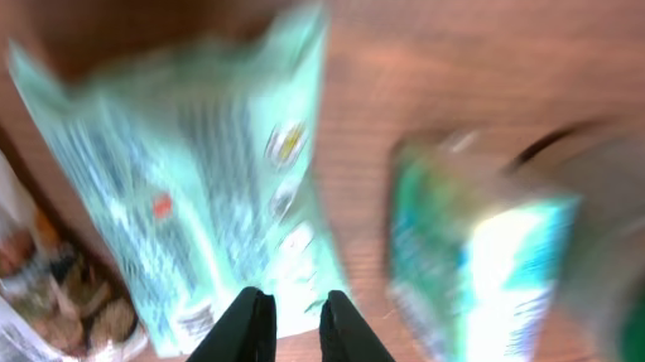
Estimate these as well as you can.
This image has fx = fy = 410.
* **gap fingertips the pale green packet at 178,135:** 5.2 cm
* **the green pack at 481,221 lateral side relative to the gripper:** right
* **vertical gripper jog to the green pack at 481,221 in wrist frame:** up by 1.2 cm
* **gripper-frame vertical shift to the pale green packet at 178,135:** up by 3.1 cm
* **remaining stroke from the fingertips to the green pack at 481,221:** 1.8 cm
